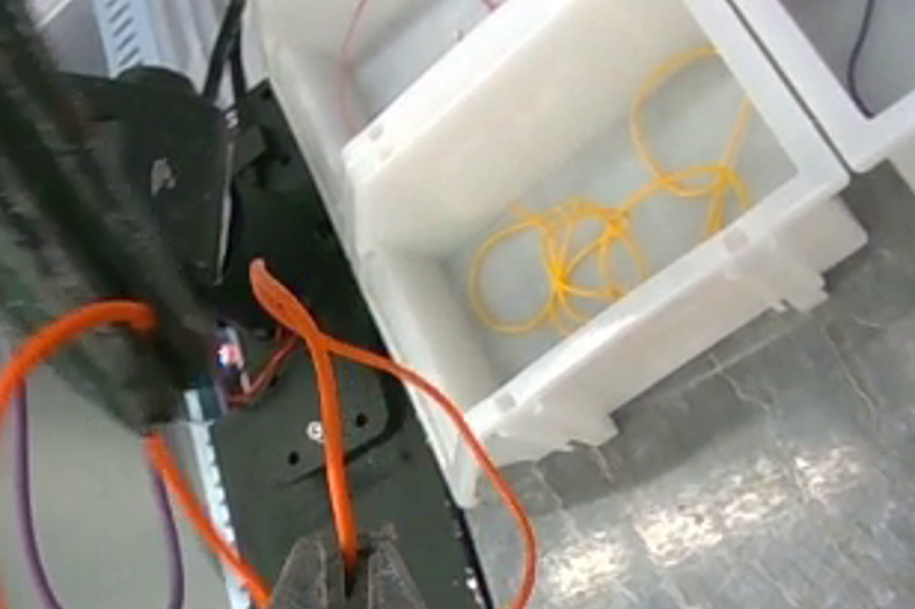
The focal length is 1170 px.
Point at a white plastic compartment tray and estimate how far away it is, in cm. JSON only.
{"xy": [518, 123], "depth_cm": 43.3}
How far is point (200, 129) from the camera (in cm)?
44.4
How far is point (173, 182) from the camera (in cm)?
43.7
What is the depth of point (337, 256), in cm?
52.7
